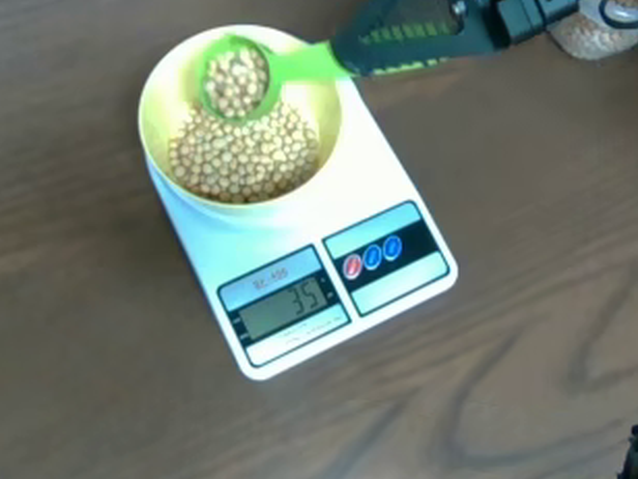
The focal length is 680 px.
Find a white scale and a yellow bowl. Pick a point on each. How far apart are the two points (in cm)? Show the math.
White scale: pixel (313, 274), depth ≈ 42.1 cm
Yellow bowl: pixel (170, 90), depth ≈ 40.8 cm
Difference across the image ≈ 14.2 cm
Depth difference = 42.1 − 40.8 = 1.3 cm
Distance = √(difference across the image² + depth difference²) = √(14.2² + 1.3²) = 14.3 cm
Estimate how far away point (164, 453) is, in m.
0.40
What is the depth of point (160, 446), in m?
0.40
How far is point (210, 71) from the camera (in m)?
0.36
